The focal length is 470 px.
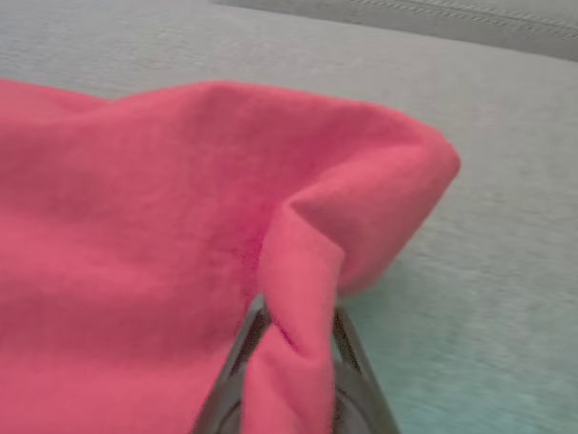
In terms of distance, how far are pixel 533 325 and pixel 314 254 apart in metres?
0.07

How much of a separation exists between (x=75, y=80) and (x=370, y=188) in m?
0.15

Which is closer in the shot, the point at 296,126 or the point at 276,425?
the point at 276,425

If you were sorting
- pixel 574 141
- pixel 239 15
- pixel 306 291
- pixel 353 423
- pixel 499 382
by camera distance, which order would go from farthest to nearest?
pixel 239 15 → pixel 574 141 → pixel 499 382 → pixel 306 291 → pixel 353 423

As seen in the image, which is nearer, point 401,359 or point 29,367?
point 29,367

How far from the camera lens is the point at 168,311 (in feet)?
0.32

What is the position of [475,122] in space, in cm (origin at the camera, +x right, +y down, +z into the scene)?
(7.5, -3.8, 19.3)

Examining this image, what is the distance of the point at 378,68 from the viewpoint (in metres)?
0.23

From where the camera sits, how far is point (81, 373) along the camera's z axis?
0.296ft

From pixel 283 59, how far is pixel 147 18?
8.7 cm

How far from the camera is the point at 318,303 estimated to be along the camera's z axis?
84 mm

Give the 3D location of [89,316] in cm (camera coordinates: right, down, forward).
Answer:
(-4.2, 2.1, 9.6)

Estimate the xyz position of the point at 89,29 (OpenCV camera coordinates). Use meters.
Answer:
(-0.101, -0.094, 0.246)

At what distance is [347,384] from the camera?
0.07m

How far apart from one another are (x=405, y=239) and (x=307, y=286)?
0.04m

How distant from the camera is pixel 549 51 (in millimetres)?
382

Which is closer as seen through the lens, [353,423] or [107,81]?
[353,423]

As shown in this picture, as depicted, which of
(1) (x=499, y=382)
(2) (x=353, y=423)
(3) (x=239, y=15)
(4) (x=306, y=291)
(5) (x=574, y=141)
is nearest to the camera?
(2) (x=353, y=423)

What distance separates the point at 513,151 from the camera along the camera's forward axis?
17.8 cm

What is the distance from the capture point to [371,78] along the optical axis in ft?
0.71

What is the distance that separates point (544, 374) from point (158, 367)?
9.3 centimetres

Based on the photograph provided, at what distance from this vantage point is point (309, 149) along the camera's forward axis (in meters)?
0.12

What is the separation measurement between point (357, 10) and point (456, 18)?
81 mm
